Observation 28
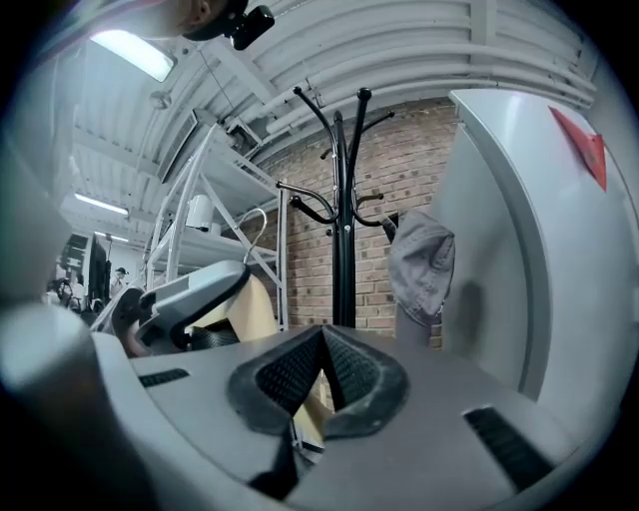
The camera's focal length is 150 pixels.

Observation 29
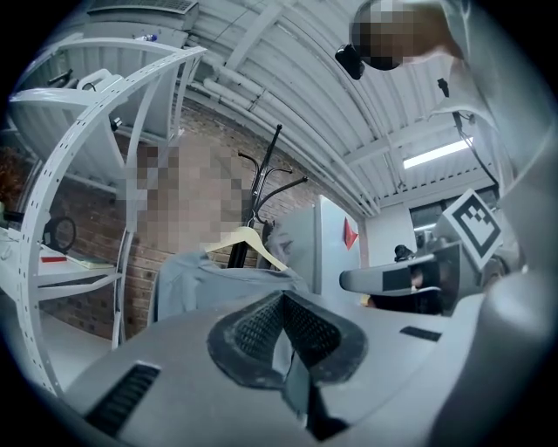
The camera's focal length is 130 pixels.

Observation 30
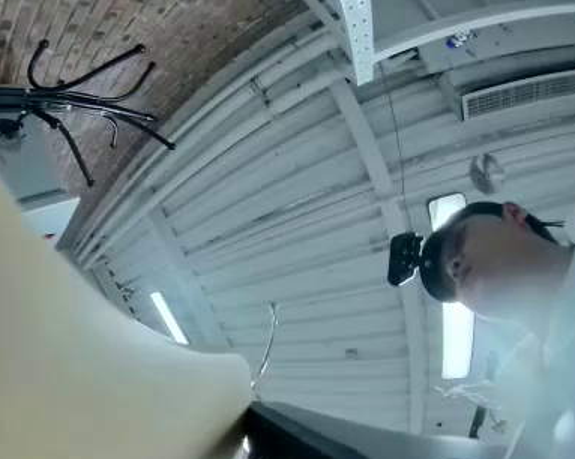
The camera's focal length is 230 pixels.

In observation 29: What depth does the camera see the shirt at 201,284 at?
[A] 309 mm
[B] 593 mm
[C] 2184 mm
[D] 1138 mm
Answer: A
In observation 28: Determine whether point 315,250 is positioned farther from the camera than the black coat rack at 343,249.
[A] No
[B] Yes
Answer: B
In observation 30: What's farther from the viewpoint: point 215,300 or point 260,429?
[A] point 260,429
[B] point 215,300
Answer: B
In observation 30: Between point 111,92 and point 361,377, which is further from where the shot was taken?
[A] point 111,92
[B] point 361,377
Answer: B
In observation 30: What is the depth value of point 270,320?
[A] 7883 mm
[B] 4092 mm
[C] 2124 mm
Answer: C
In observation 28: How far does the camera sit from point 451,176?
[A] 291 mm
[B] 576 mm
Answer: A
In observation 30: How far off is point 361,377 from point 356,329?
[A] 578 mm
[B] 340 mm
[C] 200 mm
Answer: A
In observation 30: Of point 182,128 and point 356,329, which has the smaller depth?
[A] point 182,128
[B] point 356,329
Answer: A
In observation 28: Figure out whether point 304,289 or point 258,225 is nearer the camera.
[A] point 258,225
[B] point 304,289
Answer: B
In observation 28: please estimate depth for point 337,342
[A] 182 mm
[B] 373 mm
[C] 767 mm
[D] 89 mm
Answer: D
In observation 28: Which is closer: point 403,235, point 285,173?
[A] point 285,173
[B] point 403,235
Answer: B
